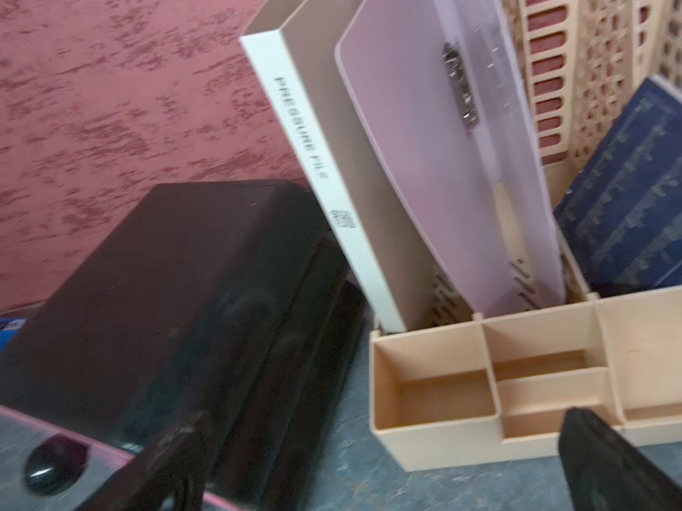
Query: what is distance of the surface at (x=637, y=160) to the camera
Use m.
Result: Approximately 0.267 meters.
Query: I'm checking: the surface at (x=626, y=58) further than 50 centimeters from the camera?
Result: no
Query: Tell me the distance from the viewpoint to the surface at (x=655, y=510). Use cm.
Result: The surface at (x=655, y=510) sits about 6.2 centimeters away.
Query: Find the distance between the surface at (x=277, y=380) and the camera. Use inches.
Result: 12.1 inches from the camera.
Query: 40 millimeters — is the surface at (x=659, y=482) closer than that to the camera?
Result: no
